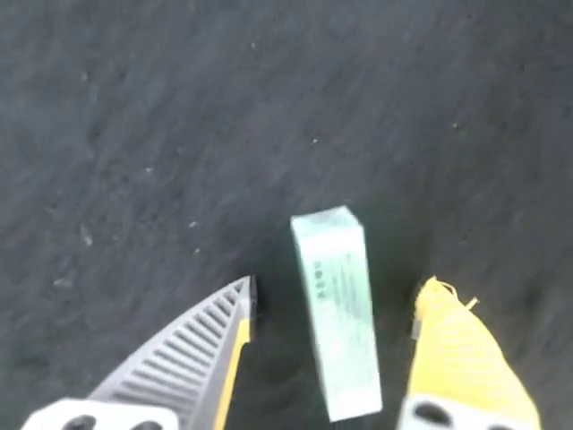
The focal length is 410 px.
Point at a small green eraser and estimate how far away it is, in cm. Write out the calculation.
Pixel: (329, 236)
Endpoints: (310, 319), (372, 307)
Size in pixels = sqrt((372 - 310)^2 + (319 - 307)^2) = 63 px
Actual size: about 1.8 cm
Depth = focal length * actual size / size in pixels = 410 * 1.8 / 63 = 11.7 cm
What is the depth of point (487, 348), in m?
0.095
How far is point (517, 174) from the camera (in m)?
0.122
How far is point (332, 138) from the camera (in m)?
0.113
